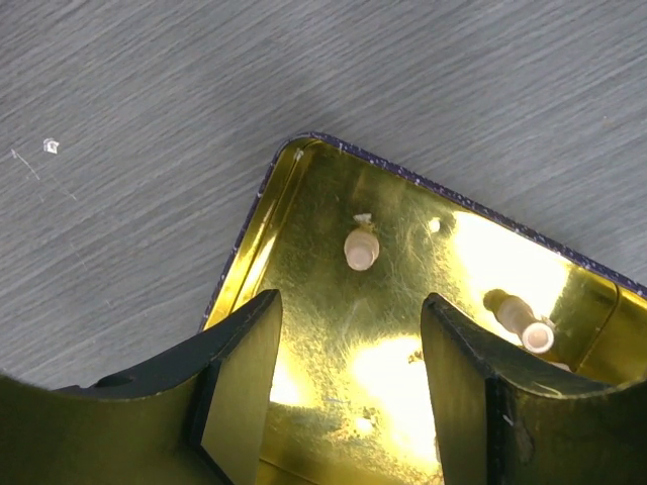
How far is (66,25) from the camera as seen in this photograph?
21.2 centimetres

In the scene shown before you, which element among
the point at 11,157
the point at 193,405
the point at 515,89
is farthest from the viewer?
the point at 11,157

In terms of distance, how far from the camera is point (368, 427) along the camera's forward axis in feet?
0.75

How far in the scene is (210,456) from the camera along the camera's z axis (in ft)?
0.26

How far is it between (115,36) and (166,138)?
51 mm

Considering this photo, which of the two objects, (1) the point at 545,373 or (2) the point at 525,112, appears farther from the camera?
(2) the point at 525,112

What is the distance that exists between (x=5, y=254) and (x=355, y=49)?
0.676 ft

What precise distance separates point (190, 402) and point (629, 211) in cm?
21.1

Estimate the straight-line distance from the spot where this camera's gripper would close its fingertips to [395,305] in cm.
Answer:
7.2

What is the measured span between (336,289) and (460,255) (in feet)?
0.21

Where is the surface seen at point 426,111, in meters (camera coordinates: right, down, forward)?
(0.048, -0.060, 0.199)

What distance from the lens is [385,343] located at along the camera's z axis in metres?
0.22

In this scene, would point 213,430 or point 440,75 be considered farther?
point 440,75

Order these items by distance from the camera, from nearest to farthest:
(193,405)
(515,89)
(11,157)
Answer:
(193,405) → (515,89) → (11,157)

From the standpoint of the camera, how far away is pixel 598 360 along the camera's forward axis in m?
0.20

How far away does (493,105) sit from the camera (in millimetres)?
195

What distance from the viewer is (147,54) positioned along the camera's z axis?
0.21 meters

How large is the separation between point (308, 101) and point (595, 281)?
0.16 metres

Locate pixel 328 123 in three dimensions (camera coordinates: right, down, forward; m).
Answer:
(0.003, -0.056, 0.206)

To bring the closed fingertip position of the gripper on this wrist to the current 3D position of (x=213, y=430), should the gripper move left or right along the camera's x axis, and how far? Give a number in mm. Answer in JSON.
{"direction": "left", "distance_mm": 29}

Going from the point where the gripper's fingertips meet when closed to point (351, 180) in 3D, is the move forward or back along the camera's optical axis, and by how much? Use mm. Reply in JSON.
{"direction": "forward", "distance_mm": 57}

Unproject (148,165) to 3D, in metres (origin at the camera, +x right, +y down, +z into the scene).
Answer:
(-0.085, -0.038, 0.220)

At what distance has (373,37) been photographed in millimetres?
196

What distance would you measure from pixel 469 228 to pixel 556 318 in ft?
0.21

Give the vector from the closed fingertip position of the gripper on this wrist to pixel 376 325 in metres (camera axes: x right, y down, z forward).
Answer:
(0.018, 0.022, 0.069)

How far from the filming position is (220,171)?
21.6cm
